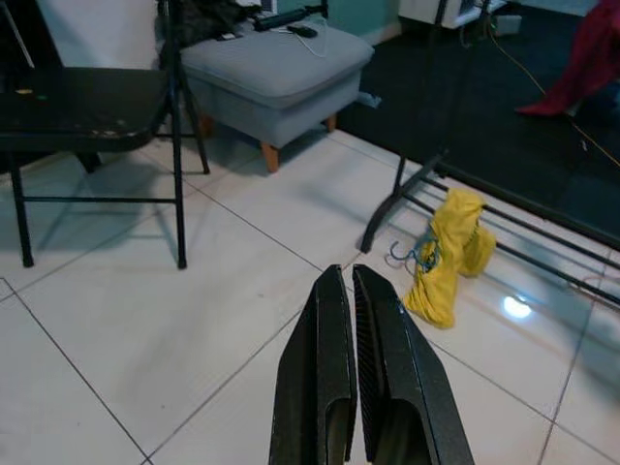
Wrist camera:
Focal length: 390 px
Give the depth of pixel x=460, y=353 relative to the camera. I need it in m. 0.897 m
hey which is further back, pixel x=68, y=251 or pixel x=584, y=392 pixel x=68, y=251
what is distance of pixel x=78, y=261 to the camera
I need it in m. 1.013 m
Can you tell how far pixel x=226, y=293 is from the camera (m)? 0.968 m
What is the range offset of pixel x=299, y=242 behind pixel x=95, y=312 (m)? 0.190 m
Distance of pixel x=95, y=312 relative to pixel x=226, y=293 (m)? 0.300 m
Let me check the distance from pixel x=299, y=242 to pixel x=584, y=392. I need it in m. 0.737 m
